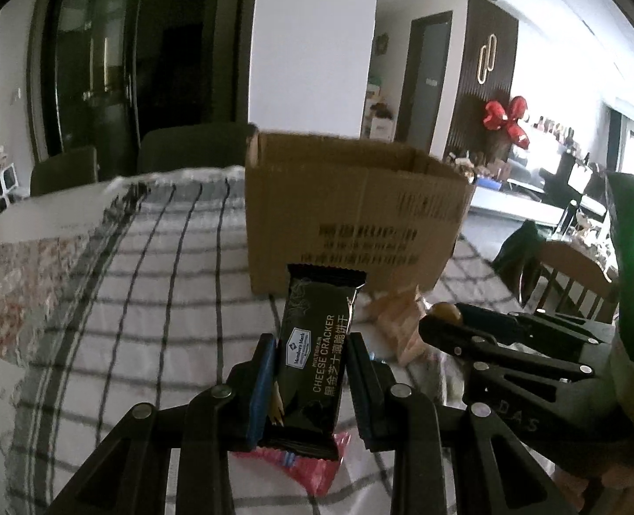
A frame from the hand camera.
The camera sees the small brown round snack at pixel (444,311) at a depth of 157 mm.
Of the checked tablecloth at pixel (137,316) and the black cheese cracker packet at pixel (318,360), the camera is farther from the checked tablecloth.
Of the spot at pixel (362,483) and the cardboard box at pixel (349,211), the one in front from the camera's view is the spot at pixel (362,483).
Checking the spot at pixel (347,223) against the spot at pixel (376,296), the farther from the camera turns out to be the spot at pixel (376,296).
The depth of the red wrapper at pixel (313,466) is 148 mm.
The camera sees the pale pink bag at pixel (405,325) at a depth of 249 mm.
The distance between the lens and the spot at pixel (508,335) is 135 mm.
